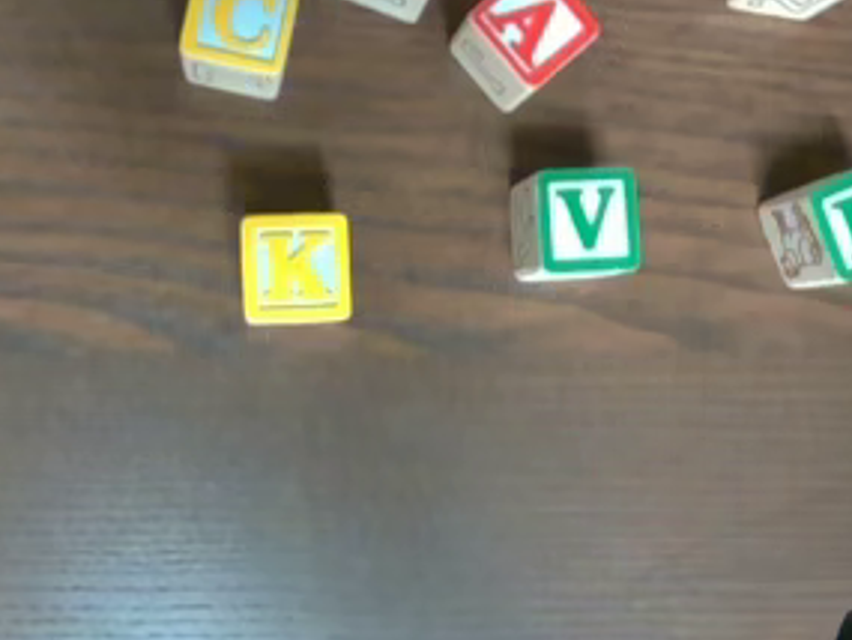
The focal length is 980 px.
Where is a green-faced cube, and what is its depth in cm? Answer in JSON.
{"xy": [575, 204], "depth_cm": 28.3}
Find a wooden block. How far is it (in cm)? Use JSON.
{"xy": [243, 4], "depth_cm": 27.4}
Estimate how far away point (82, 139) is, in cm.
29.8
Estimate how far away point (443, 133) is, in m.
0.310
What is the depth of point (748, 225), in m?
0.320
